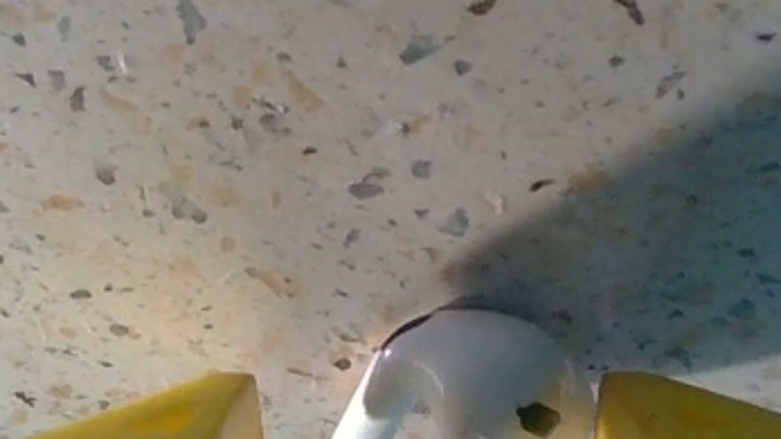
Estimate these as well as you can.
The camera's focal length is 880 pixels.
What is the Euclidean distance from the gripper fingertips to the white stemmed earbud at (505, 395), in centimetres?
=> It's 1.1 centimetres.
